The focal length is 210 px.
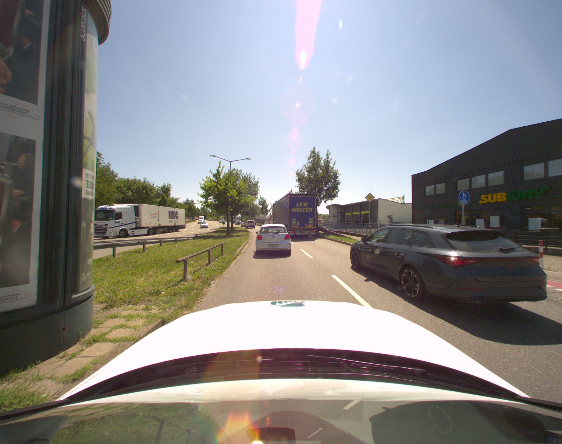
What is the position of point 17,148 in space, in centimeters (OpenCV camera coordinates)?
(-255, -68, 200)

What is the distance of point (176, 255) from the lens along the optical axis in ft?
31.4

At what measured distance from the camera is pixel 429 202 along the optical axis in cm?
2192

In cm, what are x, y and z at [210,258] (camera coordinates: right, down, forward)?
(-300, 149, 845)

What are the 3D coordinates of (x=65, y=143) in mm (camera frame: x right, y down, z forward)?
(-2390, -828, 2290)

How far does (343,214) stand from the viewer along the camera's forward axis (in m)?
48.7

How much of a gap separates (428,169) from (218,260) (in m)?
23.4

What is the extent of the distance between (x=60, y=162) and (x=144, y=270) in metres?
5.19

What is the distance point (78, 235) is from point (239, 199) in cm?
2200

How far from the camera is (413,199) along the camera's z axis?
78.4 ft

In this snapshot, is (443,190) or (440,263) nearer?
(440,263)

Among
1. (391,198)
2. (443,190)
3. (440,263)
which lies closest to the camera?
(440,263)

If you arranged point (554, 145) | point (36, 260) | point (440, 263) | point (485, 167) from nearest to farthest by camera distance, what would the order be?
1. point (36, 260)
2. point (440, 263)
3. point (554, 145)
4. point (485, 167)

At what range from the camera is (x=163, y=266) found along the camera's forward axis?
23.4 ft

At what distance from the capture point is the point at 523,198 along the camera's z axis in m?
14.5

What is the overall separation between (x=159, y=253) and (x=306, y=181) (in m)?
17.2

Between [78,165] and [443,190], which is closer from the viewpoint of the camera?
[78,165]

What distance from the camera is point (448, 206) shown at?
785 inches

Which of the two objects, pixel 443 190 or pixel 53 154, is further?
pixel 443 190

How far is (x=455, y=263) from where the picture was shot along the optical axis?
330cm

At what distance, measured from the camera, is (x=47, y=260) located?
215cm

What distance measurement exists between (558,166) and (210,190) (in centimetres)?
2566

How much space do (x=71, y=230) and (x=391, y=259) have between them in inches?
213
